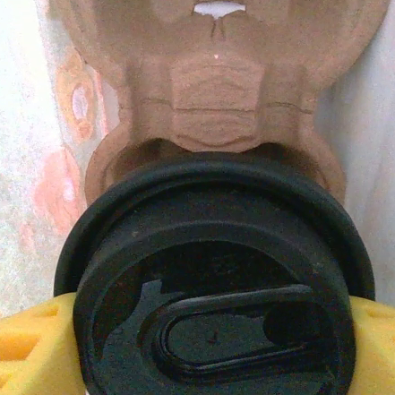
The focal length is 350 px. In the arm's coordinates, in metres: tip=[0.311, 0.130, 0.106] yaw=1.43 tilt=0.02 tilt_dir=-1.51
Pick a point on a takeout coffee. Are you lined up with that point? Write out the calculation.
Takeout coffee: pixel (213, 261)
Where the gripper would land: (215, 313)
Offset right in the picture ≈ 0.000 m
Offset up in the picture ≈ 0.021 m
Picture right, in the arm's axes = (cos(yaw), sin(yaw)) = (cos(1.43), sin(1.43)) = (0.140, 0.990)
Picture up, in the arm's axes = (-sin(yaw), cos(yaw)) = (-0.990, 0.140)
Move = offset right × picture right + offset up × picture up = 0.000 × (0.140, 0.990) + 0.021 × (-0.990, 0.140) = (-0.021, 0.003) m
Goal = tip + move = (0.311, 0.130) + (-0.021, 0.003) = (0.290, 0.133) m
Distance to move = √((-0.021)² + 0.003²) = 0.021 m
Lined up (within 0.02 m)? 0.021 ≥ 0.02, so no
